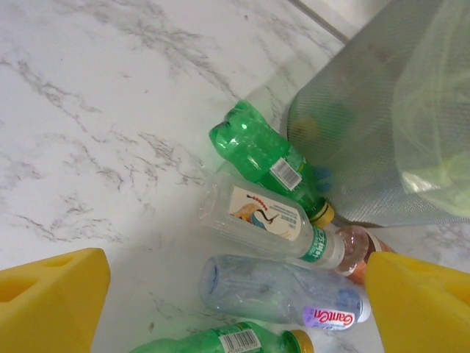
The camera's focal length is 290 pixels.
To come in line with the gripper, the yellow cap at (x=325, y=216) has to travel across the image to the left.
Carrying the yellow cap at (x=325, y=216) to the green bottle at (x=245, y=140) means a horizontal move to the left in the frame.
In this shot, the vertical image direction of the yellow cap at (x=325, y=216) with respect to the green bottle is down.
